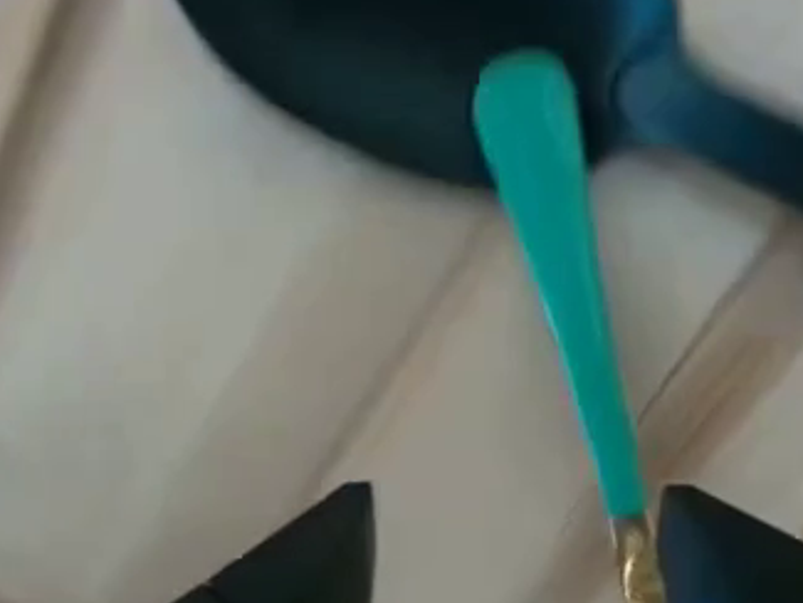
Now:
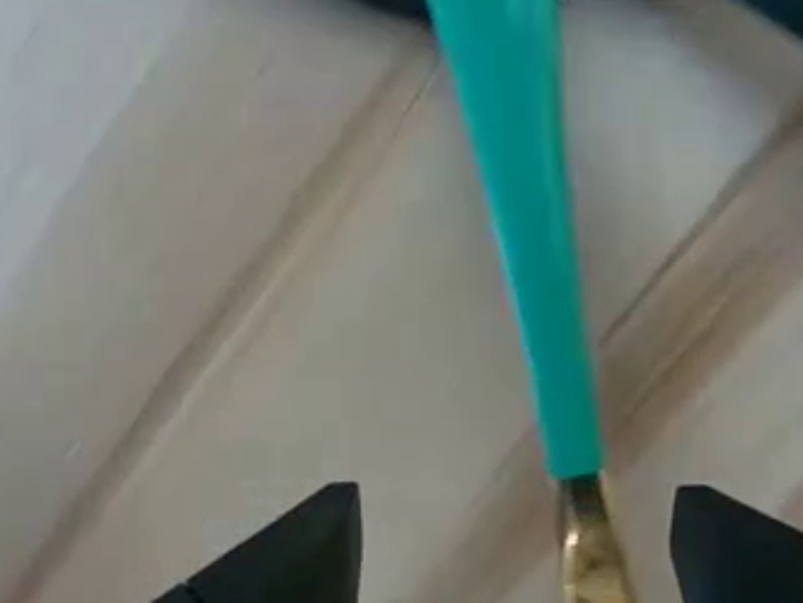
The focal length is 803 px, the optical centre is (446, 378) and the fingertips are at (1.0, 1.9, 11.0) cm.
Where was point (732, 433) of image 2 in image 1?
[751, 477]
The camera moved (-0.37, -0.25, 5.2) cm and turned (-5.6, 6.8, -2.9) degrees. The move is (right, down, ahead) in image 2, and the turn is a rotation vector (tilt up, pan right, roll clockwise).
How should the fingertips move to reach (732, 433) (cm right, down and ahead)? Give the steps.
In image 1: (751, 477)
Lens distortion: small
With the camera's turn undone = (751, 477) rotated by (5.6, -6.8, 2.9) degrees = (641, 408)
Parallax in x = 641 - 732 = -91 px
Pixels from centre = 641 - 446 = 195 px
Depth = (focal length * move right - pixels from centre * move ahead) / parallax = (803 * (-0.37) - 195 * 5.2) / (-91) = (-297.11 - 1014) / (-91) = -1311.11 / (-91) = 14.4 cm
Right of the camera = (x - centre x) * depth / focal length = (732 - 446) * 14.4 / 803 = 5.1 cm
Down from the camera = (y - centre y) * depth / focal length = (433 - 378) * 14.4 / 803 = 1.0 cm
From the fingertips = (right, down, depth) - fingertips = (5.1, 1.0, 14.4) - (1.0, 1.9, 11.0) = (4.1, -0.9, 3.4) cm
Between the fingers? no
